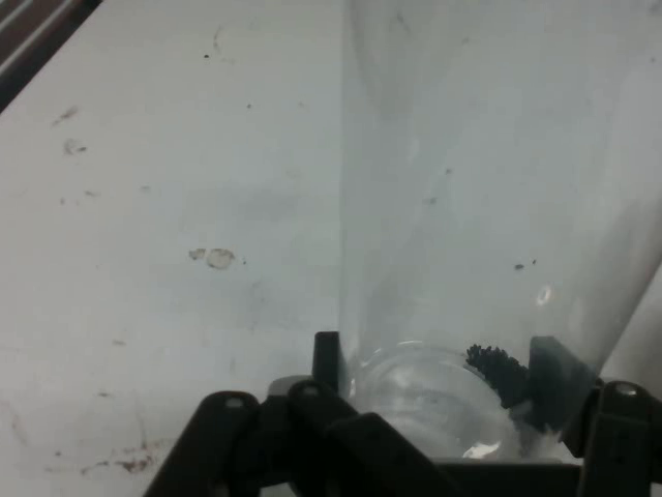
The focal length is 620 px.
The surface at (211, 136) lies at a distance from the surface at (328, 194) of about 8.5 centimetres.
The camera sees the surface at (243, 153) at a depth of 33.2 centimetres.
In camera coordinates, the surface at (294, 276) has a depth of 26.2 centimetres.
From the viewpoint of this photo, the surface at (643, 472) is 10.4 centimetres away.
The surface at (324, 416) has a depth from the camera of 12.2 centimetres.
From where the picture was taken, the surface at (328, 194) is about 30.4 centimetres away.
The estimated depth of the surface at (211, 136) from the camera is 34.5 centimetres.
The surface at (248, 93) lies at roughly 37.9 centimetres from the camera.
